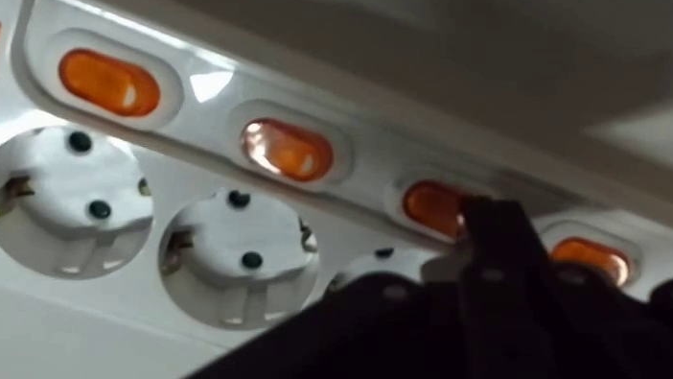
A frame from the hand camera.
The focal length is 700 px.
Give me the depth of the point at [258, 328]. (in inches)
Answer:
7.1 inches
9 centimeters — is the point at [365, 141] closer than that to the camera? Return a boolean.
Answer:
false
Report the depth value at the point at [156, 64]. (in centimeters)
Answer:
15.6 centimeters
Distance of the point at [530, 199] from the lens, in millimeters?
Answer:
173 millimeters
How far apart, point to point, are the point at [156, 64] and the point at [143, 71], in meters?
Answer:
0.003 meters
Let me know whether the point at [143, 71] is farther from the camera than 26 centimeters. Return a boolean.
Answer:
false
